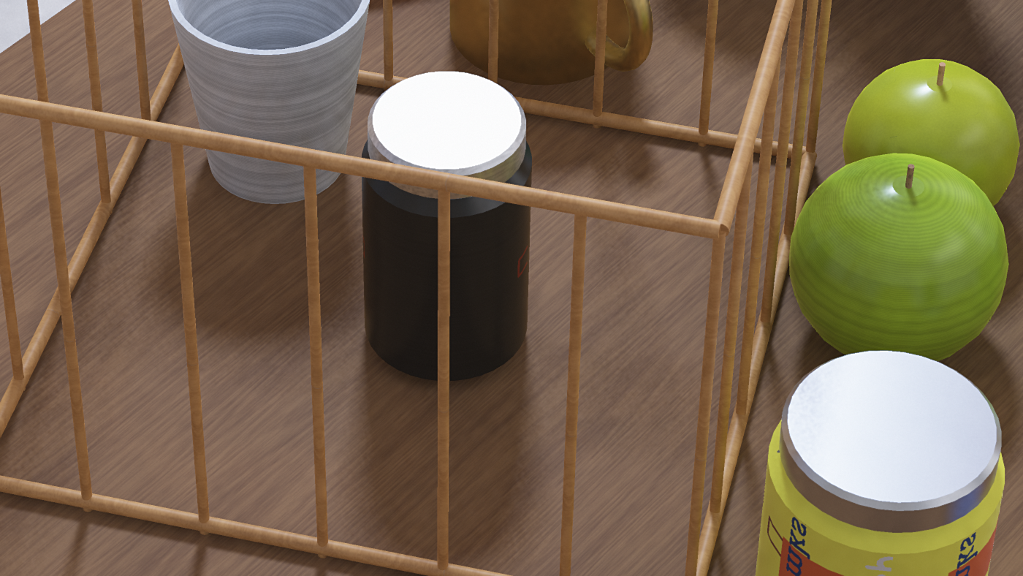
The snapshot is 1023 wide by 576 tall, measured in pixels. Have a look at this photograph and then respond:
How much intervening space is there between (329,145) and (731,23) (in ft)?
0.68

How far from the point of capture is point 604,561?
1189 millimetres

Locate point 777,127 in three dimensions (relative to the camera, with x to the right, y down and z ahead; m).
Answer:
(0.113, -0.068, 1.365)

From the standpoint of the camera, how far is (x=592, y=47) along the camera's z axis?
1.37 metres

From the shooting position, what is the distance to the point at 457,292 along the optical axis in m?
1.21

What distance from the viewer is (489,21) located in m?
1.34

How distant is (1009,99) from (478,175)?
0.30 metres

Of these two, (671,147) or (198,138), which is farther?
(671,147)

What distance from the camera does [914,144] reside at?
4.187 feet

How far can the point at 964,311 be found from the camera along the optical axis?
1.22 metres

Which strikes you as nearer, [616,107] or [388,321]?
[388,321]

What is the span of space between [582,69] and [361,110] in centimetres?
9.7

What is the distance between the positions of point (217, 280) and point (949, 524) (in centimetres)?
34.5

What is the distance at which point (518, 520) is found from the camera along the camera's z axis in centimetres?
120.3

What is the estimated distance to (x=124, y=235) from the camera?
1.31 metres

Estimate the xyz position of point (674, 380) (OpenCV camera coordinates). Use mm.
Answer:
(63, 36, 1257)

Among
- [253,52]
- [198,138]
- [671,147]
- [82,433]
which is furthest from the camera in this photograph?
[671,147]
